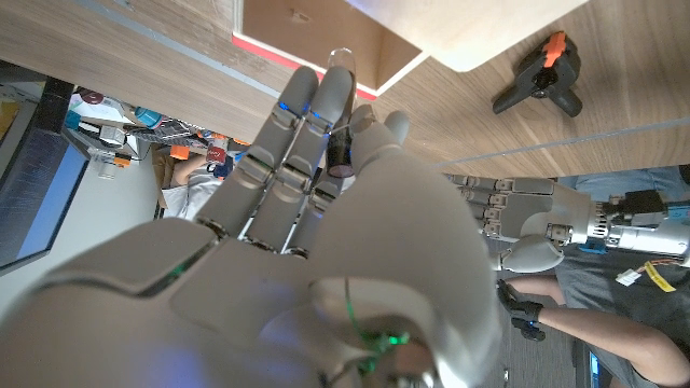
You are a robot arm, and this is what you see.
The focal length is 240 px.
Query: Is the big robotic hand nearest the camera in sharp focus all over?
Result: No, the parts of it closest to the camera look soft and blurry.
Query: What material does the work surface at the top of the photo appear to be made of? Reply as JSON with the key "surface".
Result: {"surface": "wood-grain"}
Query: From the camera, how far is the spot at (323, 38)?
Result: 17.6 centimetres
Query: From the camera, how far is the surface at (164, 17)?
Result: 26.6 centimetres
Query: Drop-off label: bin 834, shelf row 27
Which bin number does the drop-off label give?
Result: The label gives bin 834.
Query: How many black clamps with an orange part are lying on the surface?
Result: Just one
